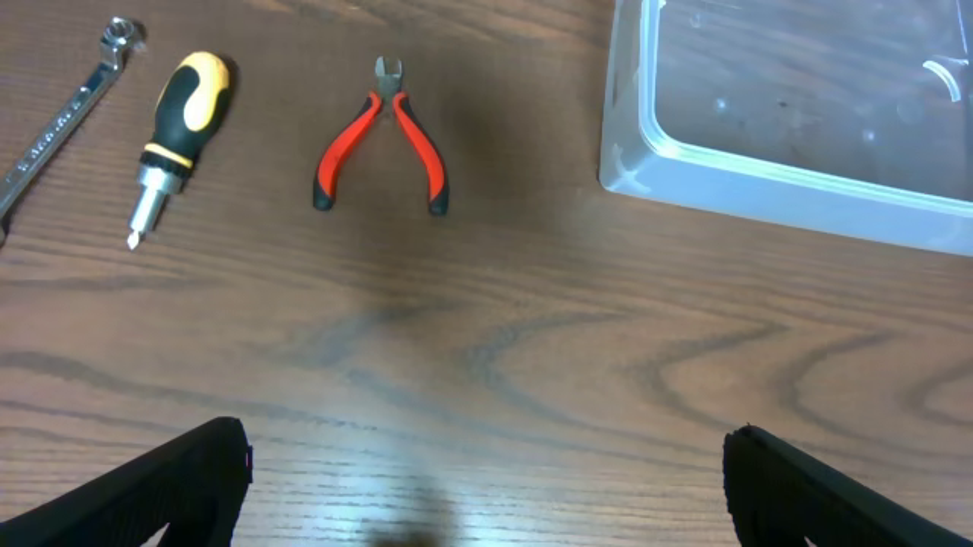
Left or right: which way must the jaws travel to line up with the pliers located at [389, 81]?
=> left
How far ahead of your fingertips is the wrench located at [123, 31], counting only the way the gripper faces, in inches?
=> 10.2 in
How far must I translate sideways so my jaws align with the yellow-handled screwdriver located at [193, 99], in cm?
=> 16.7 cm to the left
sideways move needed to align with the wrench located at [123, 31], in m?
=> 0.222 m to the left
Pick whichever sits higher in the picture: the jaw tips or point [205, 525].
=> the jaw tips
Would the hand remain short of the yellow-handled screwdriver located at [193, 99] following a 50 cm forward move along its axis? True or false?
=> false
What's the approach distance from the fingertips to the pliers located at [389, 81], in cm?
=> 27.2 cm
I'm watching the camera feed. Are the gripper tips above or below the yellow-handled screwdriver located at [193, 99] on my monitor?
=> below
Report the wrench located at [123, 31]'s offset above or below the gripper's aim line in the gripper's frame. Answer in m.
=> 0.074 m up
